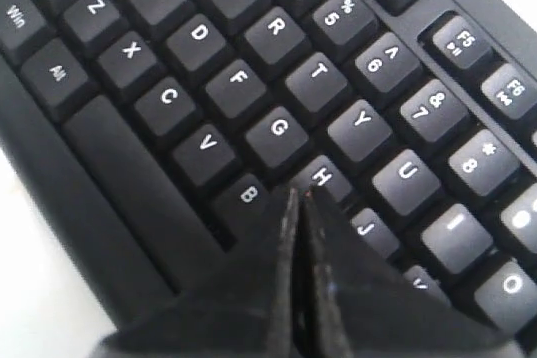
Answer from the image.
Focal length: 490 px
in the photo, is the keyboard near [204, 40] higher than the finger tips Yes.
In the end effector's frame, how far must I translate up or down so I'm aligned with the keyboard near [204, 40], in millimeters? 41 millimeters up.
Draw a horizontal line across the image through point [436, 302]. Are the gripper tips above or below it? Above.
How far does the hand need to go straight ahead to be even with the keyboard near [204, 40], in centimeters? 4.6 centimeters.
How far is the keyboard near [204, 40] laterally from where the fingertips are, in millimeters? 28 millimeters left.
